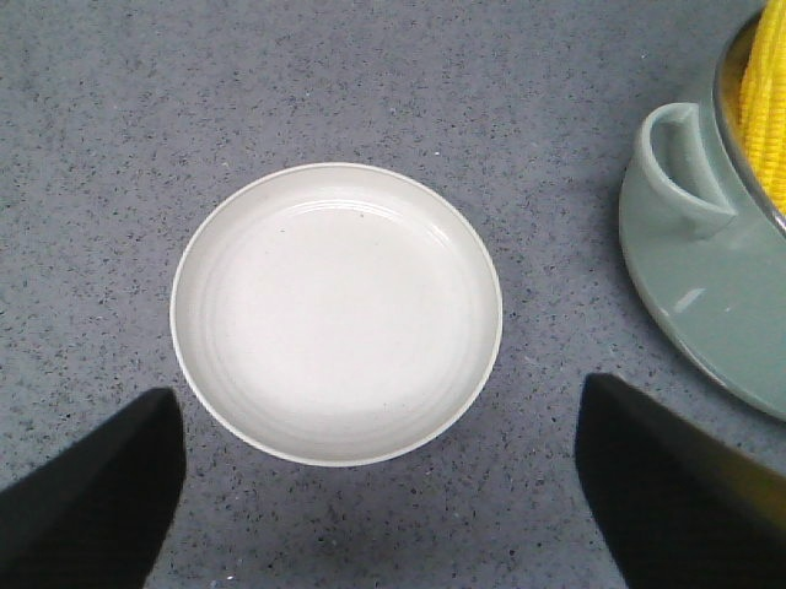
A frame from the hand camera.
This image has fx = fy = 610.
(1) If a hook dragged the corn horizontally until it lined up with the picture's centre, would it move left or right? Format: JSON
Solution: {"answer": "left"}
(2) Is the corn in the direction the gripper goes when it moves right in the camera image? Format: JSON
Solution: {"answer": "yes"}
